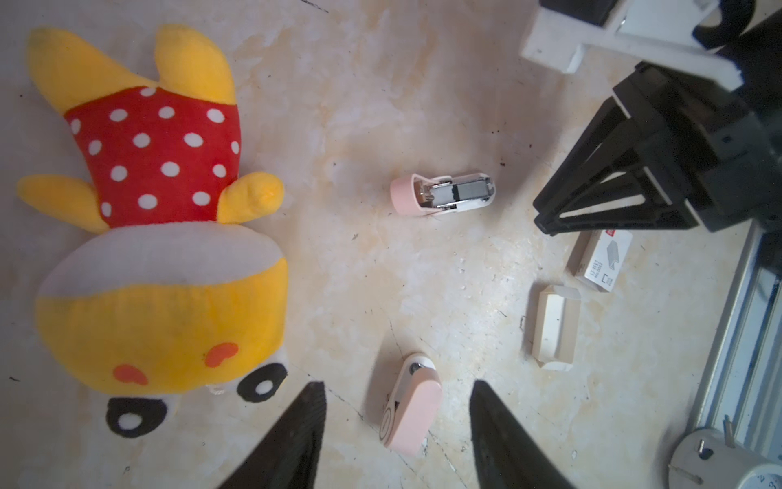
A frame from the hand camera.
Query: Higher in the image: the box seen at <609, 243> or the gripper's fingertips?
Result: the box seen at <609, 243>
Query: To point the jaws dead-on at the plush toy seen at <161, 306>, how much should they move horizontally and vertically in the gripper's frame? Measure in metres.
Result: 0.112 meters to the left, 0.002 meters up
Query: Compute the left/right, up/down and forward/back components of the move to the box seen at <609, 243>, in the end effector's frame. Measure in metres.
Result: 0.191 meters to the right, 0.023 meters down, 0.155 meters forward
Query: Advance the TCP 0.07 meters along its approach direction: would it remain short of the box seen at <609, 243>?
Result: yes
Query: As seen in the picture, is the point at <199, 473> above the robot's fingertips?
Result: no
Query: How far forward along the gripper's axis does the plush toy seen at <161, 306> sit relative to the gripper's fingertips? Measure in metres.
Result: approximately 0.046 meters
